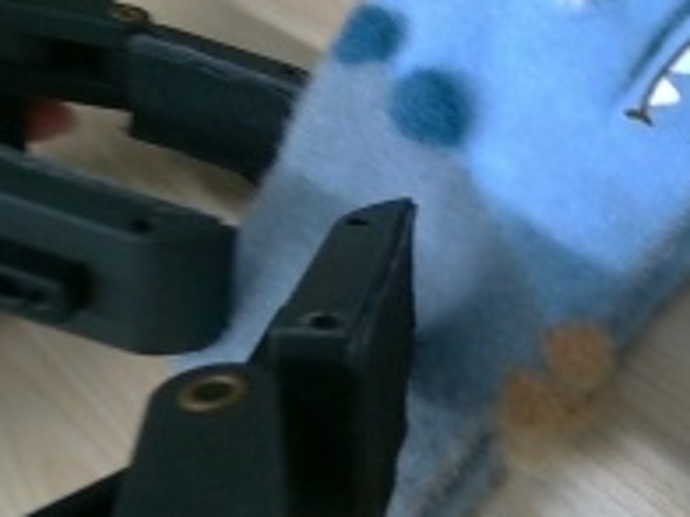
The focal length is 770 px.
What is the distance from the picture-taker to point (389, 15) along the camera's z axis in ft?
0.434

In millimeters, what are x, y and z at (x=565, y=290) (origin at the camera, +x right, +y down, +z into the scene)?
(33, 5, 111)

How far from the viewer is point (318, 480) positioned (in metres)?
0.075

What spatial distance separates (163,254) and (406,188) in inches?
1.56

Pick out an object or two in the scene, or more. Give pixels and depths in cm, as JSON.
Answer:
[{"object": "glove", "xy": [593, 47], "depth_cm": 11.5}]

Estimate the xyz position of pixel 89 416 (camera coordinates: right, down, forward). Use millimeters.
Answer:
(-56, 36, 191)

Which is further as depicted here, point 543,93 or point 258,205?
point 258,205

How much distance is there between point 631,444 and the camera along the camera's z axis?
0.362ft

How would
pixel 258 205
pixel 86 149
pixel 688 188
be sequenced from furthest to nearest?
pixel 86 149 → pixel 258 205 → pixel 688 188

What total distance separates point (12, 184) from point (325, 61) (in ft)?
0.171

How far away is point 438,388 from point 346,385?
0.164ft

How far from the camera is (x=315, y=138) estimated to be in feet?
0.441

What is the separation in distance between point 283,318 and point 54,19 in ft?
0.350

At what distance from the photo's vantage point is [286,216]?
0.137 meters

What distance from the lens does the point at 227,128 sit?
156 mm

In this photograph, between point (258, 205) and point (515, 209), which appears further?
point (258, 205)

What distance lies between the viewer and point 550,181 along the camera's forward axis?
116mm

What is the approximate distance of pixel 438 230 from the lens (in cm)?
12.4
